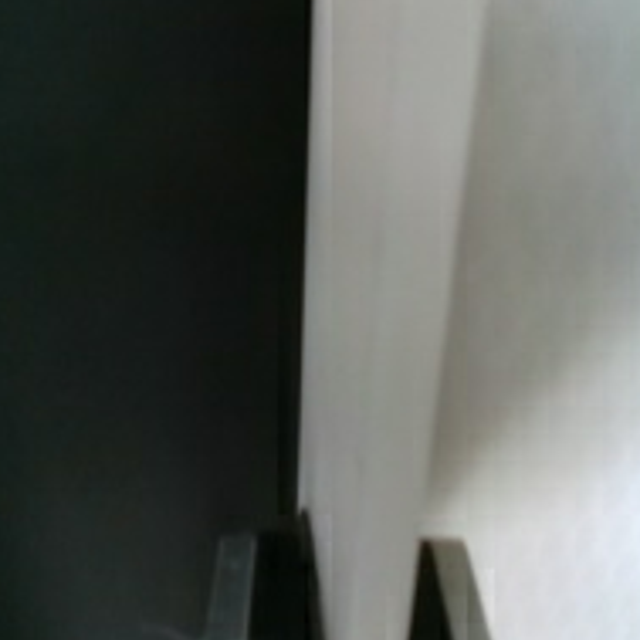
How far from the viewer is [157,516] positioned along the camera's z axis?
128 mm

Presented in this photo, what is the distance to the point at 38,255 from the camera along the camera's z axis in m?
0.12

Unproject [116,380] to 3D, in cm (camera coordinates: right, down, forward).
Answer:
(-4.7, 0.8, 12.2)

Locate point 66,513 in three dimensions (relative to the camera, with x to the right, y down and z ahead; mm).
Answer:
(-58, 25, 123)

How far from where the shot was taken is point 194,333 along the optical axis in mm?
125

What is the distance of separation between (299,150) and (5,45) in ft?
0.21

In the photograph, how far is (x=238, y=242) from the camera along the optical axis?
0.12m

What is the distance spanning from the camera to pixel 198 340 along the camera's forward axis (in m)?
0.12

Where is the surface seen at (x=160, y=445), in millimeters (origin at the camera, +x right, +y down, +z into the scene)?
(-38, 17, 126)

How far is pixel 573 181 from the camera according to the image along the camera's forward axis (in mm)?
119

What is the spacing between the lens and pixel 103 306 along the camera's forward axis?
12.0cm

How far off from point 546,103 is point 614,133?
16 mm

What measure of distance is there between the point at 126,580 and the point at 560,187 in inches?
4.40

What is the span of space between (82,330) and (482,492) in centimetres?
9.5

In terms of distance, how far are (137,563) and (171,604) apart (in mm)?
10

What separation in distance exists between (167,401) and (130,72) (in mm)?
43

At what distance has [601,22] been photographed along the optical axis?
0.11 metres

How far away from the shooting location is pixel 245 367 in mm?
129
